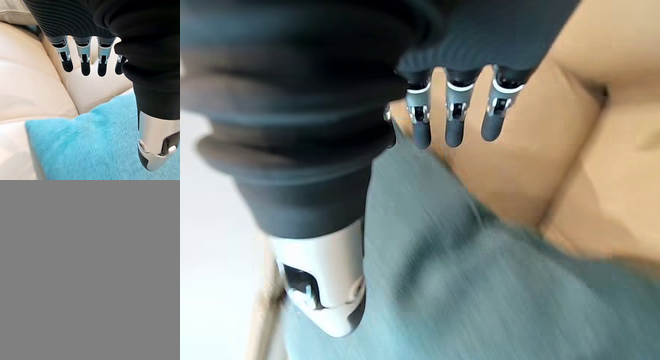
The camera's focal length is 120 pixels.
Question: Compare the depth of the spot at <166, 174> and the spot at <21, 12>. Which is farther?
Answer: The spot at <21, 12> lies farther out.

Question: Camera distance of the spot at <125, 143>?
Answer: It's roughly 18.1 cm from the lens.

Question: Which of the spot at <140, 139> or the spot at <134, 162> is the shorter distance from the camera?
Answer: It looks like the spot at <140, 139> is nearer.

Question: What's the depth to the spot at <107, 130>?
Answer: I'd estimate 20.1 cm.

Question: Does the spot at <76, 143> sit beyond the 30 cm mark from the camera?
Answer: Nope

Question: Determine the distance from the spot at <140, 139> to the spot at <125, 143>.
Answer: They're about 12.7 cm apart.

Question: Estimate, in the real 3D scene, the distance from the spot at <134, 162> to the spot at <166, 174>.
Answer: My estimate is 4.4 cm.

